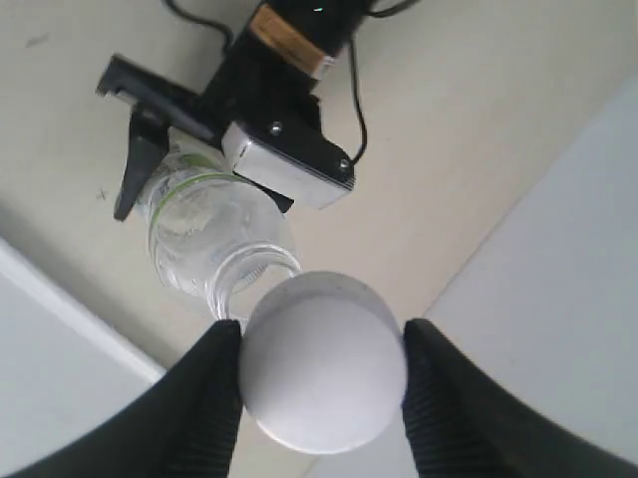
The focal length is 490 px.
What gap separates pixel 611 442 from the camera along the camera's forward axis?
0.394 metres

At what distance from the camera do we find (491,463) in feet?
0.218

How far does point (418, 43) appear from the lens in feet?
1.578

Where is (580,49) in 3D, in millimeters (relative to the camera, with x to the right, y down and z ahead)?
(333, -217, 628)

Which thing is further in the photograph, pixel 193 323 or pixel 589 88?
pixel 589 88

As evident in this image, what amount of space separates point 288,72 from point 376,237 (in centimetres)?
27.7

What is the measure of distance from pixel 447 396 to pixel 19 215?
13.33 inches

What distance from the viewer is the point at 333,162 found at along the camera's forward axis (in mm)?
263

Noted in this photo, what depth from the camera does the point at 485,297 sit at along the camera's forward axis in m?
0.569

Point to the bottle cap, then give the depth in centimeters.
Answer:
(321,361), 9.8 centimeters

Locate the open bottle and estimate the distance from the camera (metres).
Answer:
(215, 233), 0.223 metres

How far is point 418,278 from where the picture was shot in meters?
0.587

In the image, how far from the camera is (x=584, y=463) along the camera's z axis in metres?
0.062

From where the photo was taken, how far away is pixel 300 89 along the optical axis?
29.2 centimetres

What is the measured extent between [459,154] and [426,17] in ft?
0.523

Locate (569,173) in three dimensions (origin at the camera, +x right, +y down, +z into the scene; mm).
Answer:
(318, -59, 627)

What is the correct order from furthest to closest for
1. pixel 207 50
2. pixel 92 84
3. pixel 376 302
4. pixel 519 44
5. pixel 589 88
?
pixel 589 88
pixel 519 44
pixel 207 50
pixel 92 84
pixel 376 302

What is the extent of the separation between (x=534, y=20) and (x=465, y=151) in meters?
0.167

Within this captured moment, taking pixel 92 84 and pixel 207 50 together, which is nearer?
pixel 92 84

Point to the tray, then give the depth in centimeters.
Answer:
(557, 299), 51.1 centimeters
